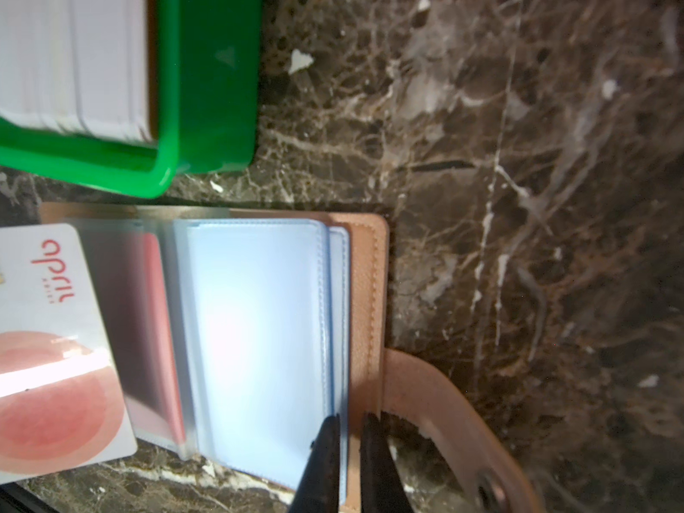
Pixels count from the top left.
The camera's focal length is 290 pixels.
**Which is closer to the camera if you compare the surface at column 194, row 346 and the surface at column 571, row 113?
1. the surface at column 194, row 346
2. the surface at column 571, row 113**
2

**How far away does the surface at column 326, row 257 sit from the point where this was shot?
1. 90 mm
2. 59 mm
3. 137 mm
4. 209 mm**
1

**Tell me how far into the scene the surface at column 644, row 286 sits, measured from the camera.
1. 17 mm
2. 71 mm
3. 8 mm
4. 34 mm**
2

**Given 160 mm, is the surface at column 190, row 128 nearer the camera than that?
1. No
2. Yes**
2

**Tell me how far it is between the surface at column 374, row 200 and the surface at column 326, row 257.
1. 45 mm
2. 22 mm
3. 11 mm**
2

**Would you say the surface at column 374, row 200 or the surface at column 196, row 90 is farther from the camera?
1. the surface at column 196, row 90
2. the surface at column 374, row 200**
2

